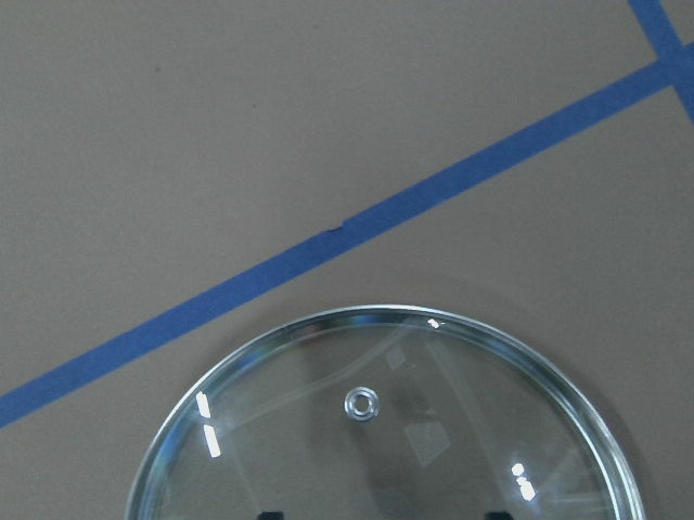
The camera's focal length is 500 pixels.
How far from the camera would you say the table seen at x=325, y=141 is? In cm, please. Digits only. 18.1
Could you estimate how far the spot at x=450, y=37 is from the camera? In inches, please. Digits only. 7.1
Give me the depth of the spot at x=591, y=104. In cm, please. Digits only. 18.1
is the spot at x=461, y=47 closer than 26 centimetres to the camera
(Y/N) Y
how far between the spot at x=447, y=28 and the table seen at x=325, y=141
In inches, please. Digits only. 2.3
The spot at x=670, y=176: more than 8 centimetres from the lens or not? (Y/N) Y
